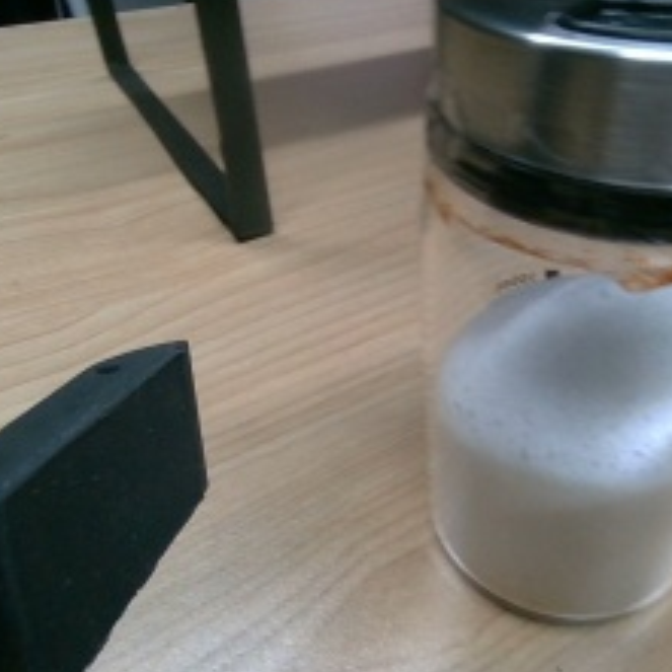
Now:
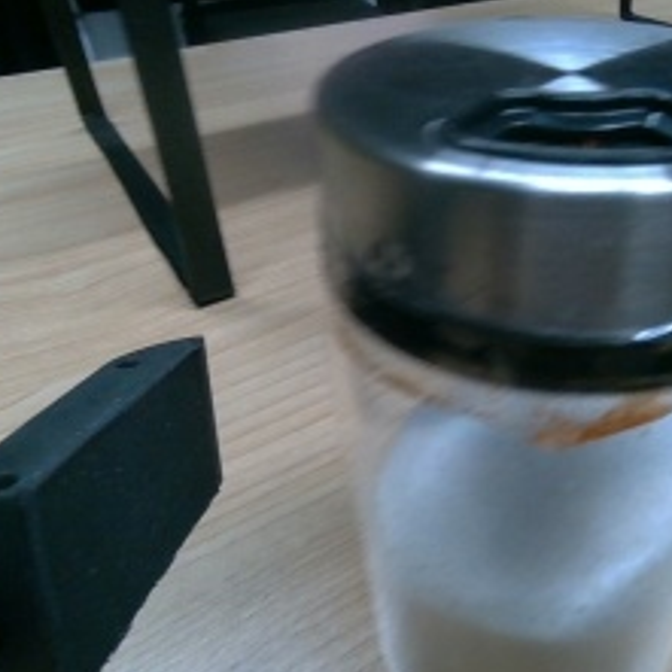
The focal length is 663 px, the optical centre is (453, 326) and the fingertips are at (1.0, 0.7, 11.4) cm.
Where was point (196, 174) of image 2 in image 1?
[244, 113]
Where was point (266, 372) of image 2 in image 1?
[308, 300]
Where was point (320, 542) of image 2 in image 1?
[374, 444]
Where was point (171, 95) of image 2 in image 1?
[227, 34]
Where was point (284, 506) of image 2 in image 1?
[335, 415]
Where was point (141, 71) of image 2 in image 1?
[198, 12]
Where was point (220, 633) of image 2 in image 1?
[286, 517]
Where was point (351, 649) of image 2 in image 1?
[407, 531]
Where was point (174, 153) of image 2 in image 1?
[226, 91]
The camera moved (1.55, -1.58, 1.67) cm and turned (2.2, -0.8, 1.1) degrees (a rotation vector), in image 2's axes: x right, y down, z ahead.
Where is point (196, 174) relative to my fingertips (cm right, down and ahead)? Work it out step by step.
In image 1: (244, 113)
Lens distortion: small
With the camera's turn undone = (244, 113) rotated by (-2.2, 0.8, -1.1) degrees = (253, 145)
Shift in x = 253 - 196 = 57 px
Pixels from centre = 253 - 453 = -200 px
Depth = (focal length · move right - pixels from centre · move ahead) / shift = (663 · 1.55 - (-200) · 1.67) / 57 = (1027.65 - (-334)) / 57 = 1361.65 / 57 = 23.9 cm
Right of the camera = (x - centre x) · depth / focal length = (196 - 453) · 23.9 / 663 = -9.3 cm
Down from the camera = (y - centre y) · depth / focal length = (174 - 326) · 23.9 / 663 = -5.5 cm
Offset = (right, down, depth) - fingertips = (-9.3, -5.5, 23.9) - (1.0, 0.7, 11.4) = (-10.3, -6.2, 12.5) cm
Between the fingers? no
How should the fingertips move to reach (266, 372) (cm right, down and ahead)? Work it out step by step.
In image 1: (308, 300)
Lens distortion: small
With the camera's turn undone = (308, 300) rotated by (-2.2, 0.8, -1.1) degrees = (318, 328)
Shift in x = 318 - 266 = 52 px
Pixels from centre = 318 - 453 = -135 px
Depth = (focal length · move right - pixels from centre · move ahead) / shift = (663 · 1.55 - (-135) · 1.67) / 52 = (1027.65 - (-225.45)) / 52 = 1253.1 / 52 = 24.1 cm
Right of the camera = (x - centre x) · depth / focal length = (266 - 453) · 24.1 / 663 = -6.8 cm
Down from the camera = (y - centre y) · depth / focal length = (372 - 326) · 24.1 / 663 = 1.7 cm
Offset = (right, down, depth) - fingertips = (-6.8, 1.7, 24.1) - (1.0, 0.7, 11.4) = (-7.8, 1.0, 12.7) cm
Between the fingers? no
